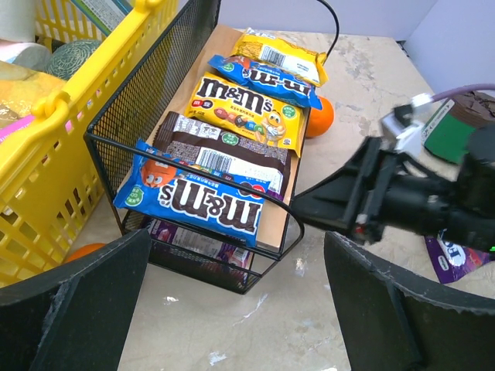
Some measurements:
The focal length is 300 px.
- If you number the objects in this photo along a horizontal line so that the orange near (320, 121) gets a larger number than the yellow packet near (220, 103), do you start counting from the left or right?
A. left B. right
- A. left
- If this image were projected onto a thin screen and watched from in front of the screen, would the yellow packet near (220, 103) appear to the left or right of the orange near (320, 121)?
A. right B. left
- B. left
